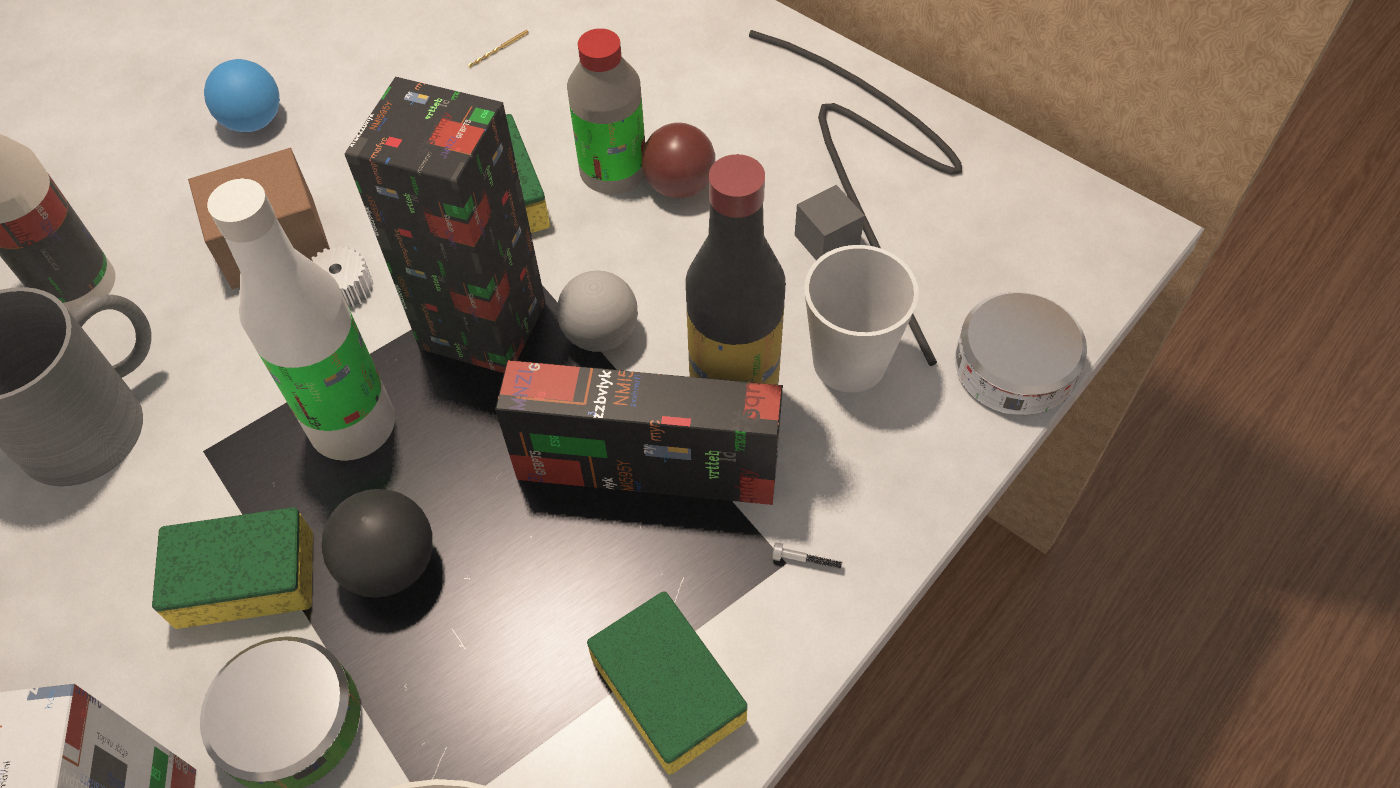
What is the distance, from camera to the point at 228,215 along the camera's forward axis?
0.627 metres

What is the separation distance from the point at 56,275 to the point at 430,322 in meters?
0.273

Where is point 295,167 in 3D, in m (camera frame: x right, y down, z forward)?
(-0.297, -0.166, 0.879)

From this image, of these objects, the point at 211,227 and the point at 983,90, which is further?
the point at 983,90

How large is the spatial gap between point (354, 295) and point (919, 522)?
435mm

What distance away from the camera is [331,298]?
2.308 feet

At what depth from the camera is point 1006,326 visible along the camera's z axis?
82.0 cm

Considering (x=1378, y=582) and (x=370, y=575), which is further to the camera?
(x=1378, y=582)

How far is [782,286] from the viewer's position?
0.707 metres

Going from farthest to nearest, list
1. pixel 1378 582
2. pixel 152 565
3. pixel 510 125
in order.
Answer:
1. pixel 1378 582
2. pixel 510 125
3. pixel 152 565

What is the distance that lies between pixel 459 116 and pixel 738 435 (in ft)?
0.819

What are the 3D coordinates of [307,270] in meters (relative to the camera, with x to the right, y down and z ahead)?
(-0.225, -0.071, 0.686)

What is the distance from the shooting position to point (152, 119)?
98.6 centimetres

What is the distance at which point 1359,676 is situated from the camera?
1356 mm

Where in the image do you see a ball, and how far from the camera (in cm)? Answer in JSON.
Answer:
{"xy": [678, 160], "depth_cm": 88.6}

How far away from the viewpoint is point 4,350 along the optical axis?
0.792 m

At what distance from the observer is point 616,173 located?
91.6cm

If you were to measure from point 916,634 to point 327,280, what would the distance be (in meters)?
0.901
